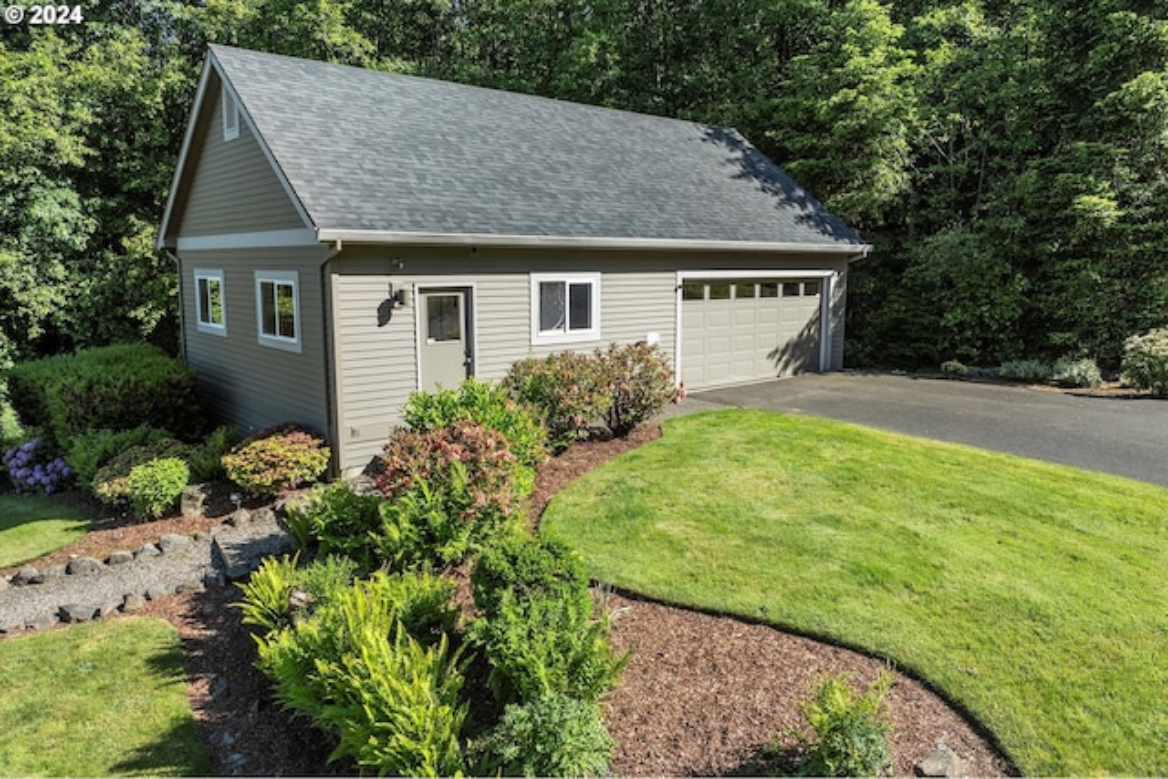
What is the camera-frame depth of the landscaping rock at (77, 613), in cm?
682.0
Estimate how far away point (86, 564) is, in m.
7.842
